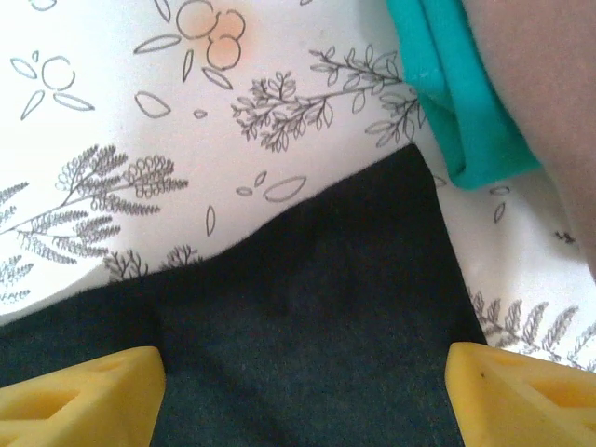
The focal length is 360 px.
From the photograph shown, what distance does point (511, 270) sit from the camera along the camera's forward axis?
0.308 feet

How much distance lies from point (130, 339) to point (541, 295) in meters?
0.111

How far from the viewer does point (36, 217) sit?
3.73 inches

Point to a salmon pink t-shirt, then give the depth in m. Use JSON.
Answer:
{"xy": [549, 93], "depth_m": 0.058}

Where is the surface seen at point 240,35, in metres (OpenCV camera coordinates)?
(-0.014, -0.044, 0.085)

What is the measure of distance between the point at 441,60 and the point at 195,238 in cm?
7.0

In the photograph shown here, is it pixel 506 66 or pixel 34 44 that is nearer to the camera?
pixel 506 66

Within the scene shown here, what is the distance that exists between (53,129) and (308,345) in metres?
0.086

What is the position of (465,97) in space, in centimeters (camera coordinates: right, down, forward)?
(3.2, -2.4, 7.0)

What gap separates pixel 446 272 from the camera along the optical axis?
0.093 m

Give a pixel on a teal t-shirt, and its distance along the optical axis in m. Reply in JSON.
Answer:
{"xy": [447, 84], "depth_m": 0.070}

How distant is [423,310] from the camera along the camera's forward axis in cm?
9.5

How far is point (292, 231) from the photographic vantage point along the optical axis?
3.67 inches

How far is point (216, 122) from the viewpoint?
89mm

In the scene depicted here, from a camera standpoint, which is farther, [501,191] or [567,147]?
[501,191]

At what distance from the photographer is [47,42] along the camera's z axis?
87mm

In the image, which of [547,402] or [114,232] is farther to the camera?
[114,232]

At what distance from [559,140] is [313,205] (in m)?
0.052

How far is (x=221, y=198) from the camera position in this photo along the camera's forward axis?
3.64 inches
